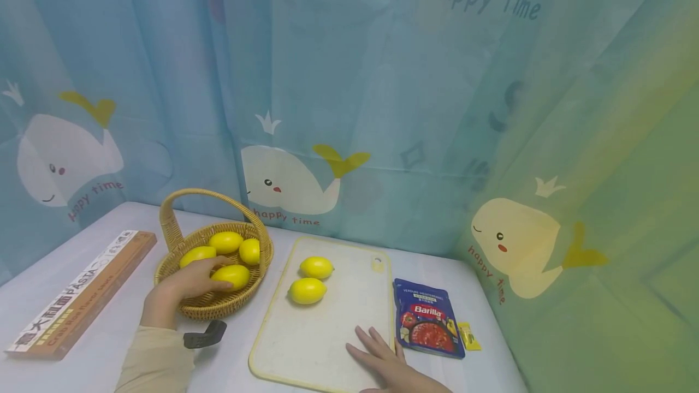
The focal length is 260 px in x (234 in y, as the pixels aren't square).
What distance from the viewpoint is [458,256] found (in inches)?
29.49

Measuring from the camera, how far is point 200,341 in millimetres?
387

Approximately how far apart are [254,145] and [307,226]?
29.3 cm

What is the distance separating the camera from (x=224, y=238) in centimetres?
60.9

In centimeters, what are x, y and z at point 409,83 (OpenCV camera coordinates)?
(12.8, -22.0, 45.5)

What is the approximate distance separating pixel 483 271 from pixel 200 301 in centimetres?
69.6

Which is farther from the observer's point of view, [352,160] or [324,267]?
[324,267]

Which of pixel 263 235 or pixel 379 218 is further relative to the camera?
pixel 379 218

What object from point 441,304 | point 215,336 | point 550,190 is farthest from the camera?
point 441,304

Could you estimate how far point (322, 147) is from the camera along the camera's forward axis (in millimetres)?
525

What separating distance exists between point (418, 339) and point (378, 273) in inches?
7.02

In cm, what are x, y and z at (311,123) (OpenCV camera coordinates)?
(-4.7, -15.4, 49.4)

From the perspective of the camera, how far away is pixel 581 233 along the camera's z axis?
1.485 ft

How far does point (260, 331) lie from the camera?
0.48m

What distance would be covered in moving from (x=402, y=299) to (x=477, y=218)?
299mm

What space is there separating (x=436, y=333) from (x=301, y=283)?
11.64 inches

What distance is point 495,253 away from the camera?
635mm

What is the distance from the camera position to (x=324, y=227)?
72.3 centimetres

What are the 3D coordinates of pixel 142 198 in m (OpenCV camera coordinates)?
(-0.557, 0.007, 0.744)

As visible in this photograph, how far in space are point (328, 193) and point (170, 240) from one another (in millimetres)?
343

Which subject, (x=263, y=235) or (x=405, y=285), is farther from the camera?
(x=405, y=285)

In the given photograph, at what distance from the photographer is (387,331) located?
0.53 metres

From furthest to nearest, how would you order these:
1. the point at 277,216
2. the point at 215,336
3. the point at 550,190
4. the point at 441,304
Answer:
the point at 277,216
the point at 441,304
the point at 550,190
the point at 215,336
